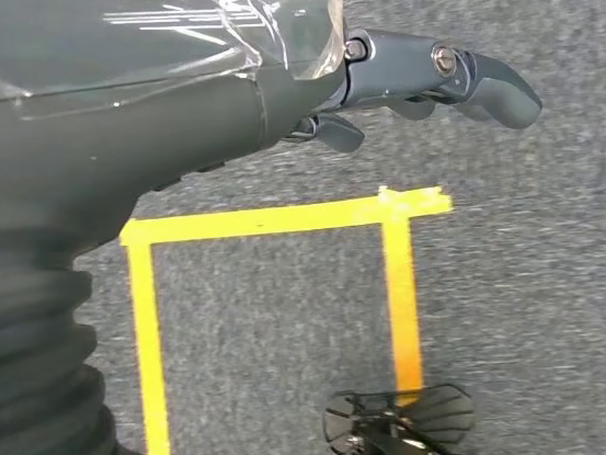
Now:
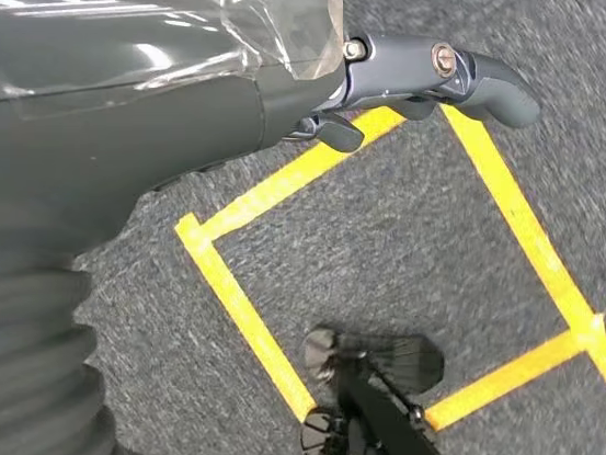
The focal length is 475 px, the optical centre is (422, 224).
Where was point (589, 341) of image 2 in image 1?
out of view
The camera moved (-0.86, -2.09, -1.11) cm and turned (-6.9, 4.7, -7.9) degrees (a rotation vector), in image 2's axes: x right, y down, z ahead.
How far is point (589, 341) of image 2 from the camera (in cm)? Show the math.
Same point in image 1: out of view, so can't triangulate
Estimated depth ≈ 61.3 cm
